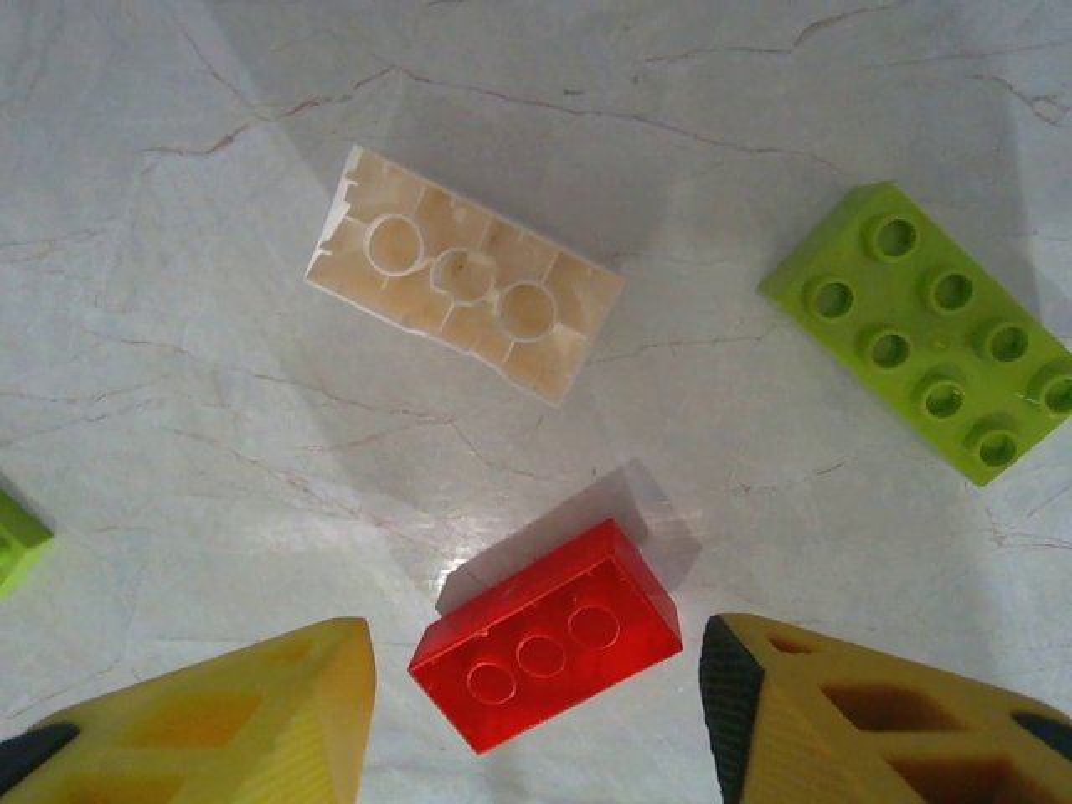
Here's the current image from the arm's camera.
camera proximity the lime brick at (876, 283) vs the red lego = the lime brick
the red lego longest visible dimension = 2.6 inches
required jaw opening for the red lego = 1.4 inches
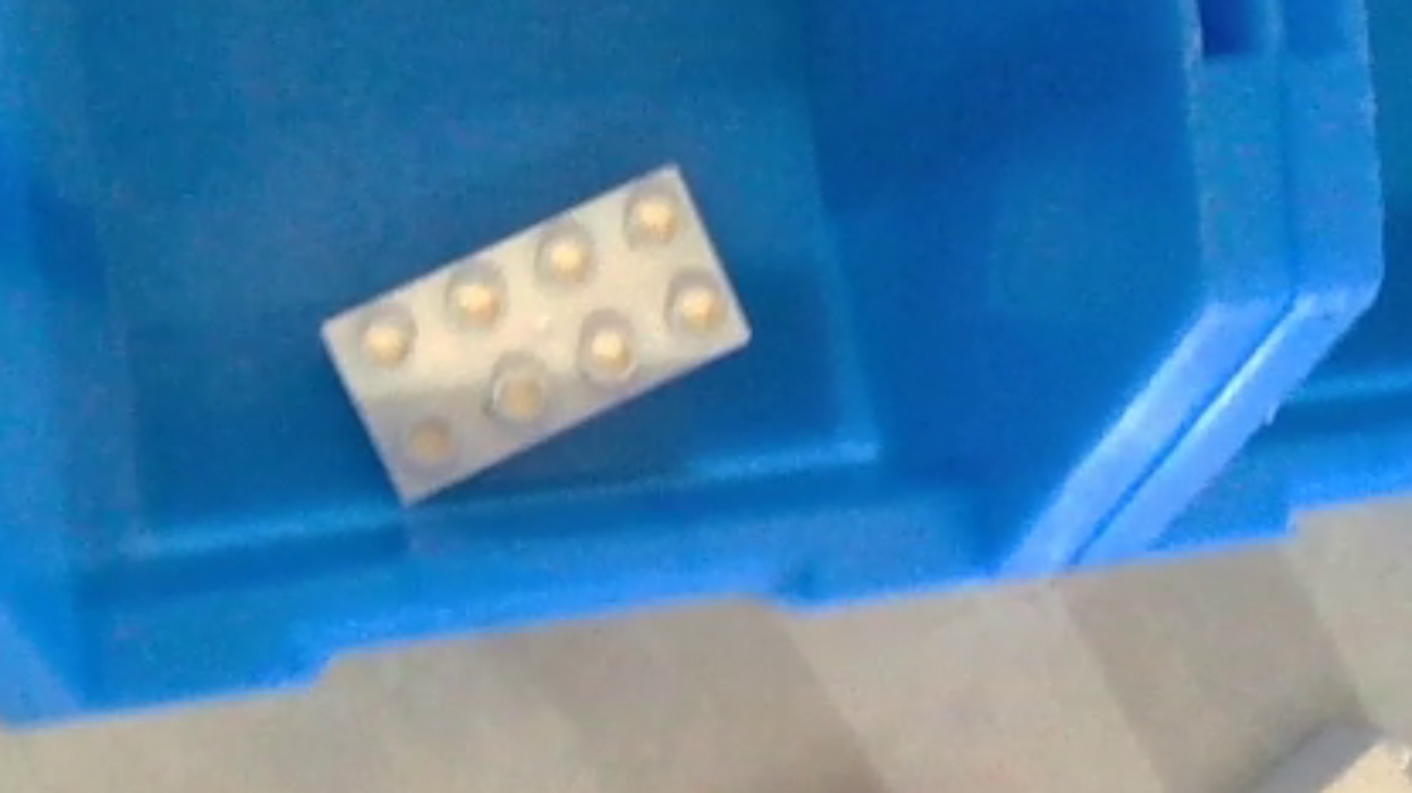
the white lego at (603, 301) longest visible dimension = 2.5 inches
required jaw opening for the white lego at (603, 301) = 1.2 inches
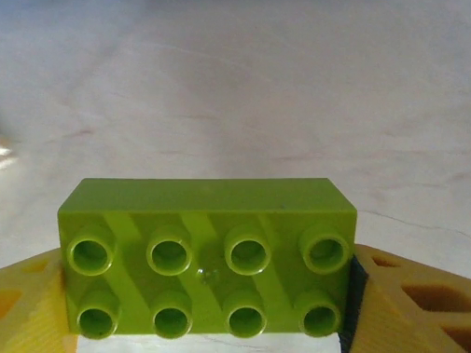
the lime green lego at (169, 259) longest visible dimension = 2.3 inches
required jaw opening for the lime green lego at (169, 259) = 1.3 inches
